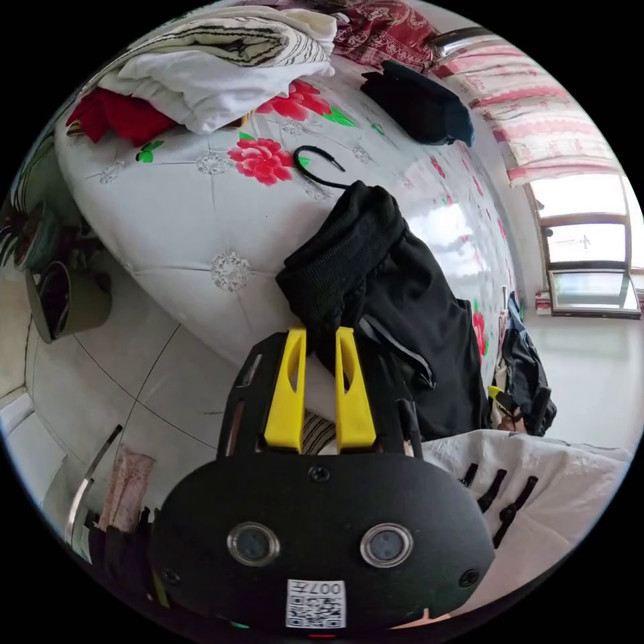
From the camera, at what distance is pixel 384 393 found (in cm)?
7.7

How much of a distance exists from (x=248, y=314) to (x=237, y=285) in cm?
2.7

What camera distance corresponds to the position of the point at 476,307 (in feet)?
1.487

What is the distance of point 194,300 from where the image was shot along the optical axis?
0.444 feet

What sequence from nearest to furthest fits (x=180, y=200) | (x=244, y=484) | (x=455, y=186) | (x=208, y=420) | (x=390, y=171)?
(x=244, y=484), (x=180, y=200), (x=390, y=171), (x=455, y=186), (x=208, y=420)

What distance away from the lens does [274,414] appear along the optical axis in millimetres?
68

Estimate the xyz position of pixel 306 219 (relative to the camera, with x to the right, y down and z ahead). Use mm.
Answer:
(-21, -112, 179)

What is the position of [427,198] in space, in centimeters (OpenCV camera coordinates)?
(22.5, -28.1, 32.4)

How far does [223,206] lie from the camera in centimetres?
13.5

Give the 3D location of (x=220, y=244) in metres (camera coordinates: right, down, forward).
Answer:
(-0.090, -0.070, 0.138)

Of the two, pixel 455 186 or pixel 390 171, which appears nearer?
pixel 390 171

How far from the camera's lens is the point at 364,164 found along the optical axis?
229 mm

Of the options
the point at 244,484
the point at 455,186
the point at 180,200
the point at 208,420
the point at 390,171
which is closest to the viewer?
the point at 244,484

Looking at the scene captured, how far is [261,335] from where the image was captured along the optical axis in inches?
6.36

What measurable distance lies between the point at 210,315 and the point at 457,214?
0.644 m

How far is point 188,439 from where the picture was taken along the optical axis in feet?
2.439

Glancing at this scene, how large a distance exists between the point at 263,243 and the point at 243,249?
0.020 meters

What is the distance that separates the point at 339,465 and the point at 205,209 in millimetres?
199

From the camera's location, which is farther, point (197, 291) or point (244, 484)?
point (197, 291)

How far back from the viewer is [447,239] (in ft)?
1.174

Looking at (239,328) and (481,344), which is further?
(481,344)

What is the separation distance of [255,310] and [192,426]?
1.027 metres

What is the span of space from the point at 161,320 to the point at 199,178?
85.8 cm
